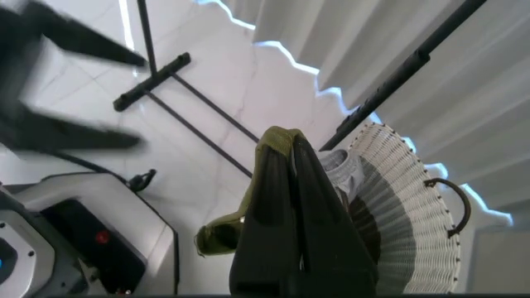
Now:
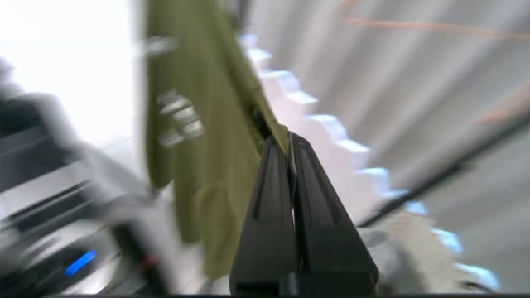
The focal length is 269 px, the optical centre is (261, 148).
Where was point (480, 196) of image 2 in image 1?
[431, 96]
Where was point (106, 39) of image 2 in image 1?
out of view
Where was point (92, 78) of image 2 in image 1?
out of view
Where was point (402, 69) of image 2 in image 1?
out of view
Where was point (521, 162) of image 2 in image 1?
[467, 53]
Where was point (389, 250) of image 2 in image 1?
[354, 167]
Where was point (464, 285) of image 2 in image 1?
[426, 182]
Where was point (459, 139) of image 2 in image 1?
[408, 40]
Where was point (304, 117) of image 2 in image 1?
[247, 47]
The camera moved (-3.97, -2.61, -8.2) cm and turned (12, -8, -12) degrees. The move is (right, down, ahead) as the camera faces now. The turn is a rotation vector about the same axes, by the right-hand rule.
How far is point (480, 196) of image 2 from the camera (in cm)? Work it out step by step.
Match in image 1: (431, 96)
Lens distortion: too large to triangulate
Depth: about 106.0 cm
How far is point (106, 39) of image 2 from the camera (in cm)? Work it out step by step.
Match in image 1: out of view, so can't triangulate
Depth: about 147.7 cm
